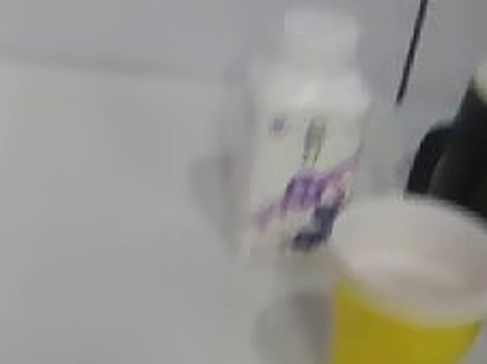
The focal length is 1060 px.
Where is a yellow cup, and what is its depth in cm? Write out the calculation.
Location: (421, 263)
Edges: (332, 315), (483, 320)
Size in the image = sqrt((483 - 332)^2 + (320 - 315)^2) = 151 px
Physical size: about 5.9 cm
Depth = focal length * physical size / size in the image = 1060 * 5.9 / 151 = 41.4 cm
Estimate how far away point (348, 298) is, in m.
0.42
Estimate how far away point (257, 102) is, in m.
0.51
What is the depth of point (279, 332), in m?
0.51
